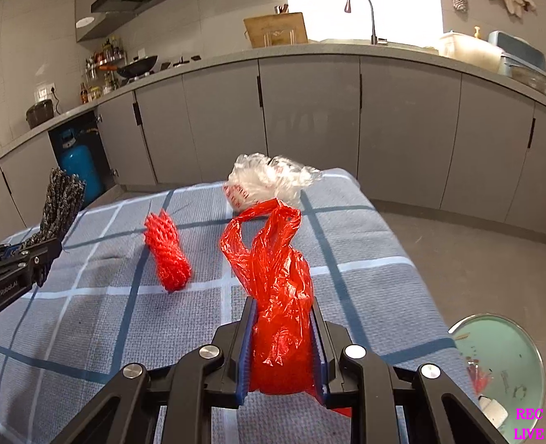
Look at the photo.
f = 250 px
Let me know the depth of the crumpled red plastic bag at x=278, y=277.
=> That's 4.4 inches.
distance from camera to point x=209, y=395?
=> Somewhere near 2.3 inches.
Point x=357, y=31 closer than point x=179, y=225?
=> no
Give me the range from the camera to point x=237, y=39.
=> The camera is 53.7 inches from point x=237, y=39.
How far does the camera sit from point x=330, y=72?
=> That's 34.3 inches.
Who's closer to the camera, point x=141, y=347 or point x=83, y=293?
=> Should be point x=141, y=347.
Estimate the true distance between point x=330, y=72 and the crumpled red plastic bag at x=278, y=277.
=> Somewhere around 39.8 inches.
